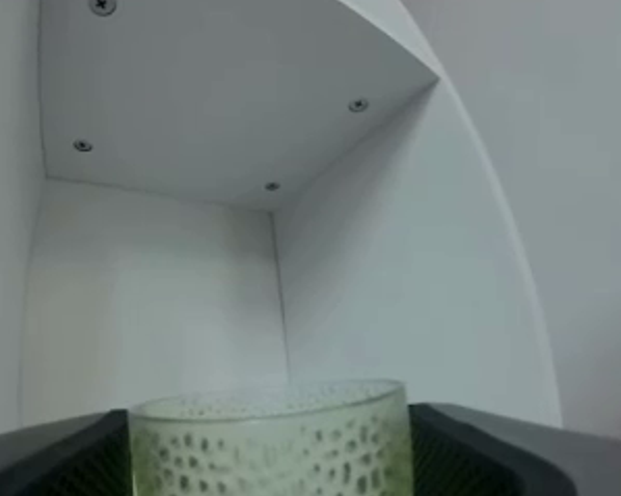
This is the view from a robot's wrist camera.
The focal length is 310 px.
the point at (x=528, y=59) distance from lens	44 centimeters.
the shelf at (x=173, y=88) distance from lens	18 centimeters.
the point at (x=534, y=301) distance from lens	17 centimeters.
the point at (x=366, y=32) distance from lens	17 centimeters.
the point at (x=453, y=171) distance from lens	20 centimeters.
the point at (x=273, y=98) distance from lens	21 centimeters.
